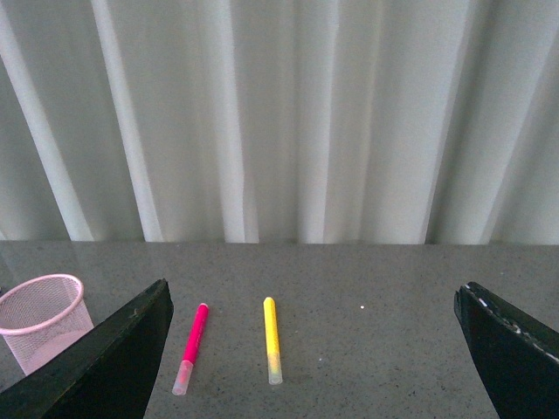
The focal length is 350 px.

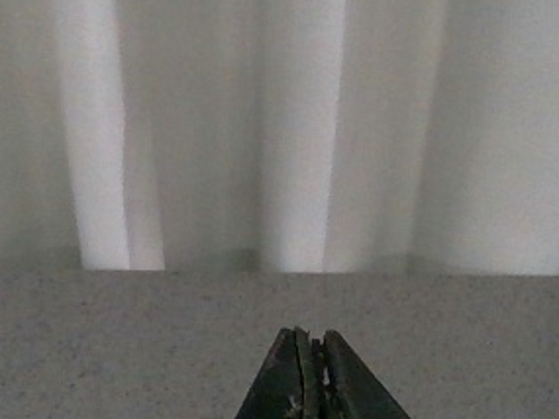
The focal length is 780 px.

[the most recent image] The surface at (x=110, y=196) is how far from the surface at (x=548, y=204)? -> 31.8cm
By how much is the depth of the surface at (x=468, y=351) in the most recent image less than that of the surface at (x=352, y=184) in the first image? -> 9.4cm
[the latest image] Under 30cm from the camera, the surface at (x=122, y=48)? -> Nope
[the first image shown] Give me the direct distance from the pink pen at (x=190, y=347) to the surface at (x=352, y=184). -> 38.2cm
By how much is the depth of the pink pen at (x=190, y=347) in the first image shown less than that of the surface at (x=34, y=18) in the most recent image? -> 8.2cm
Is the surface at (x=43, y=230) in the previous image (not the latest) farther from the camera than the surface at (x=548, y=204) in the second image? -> Yep
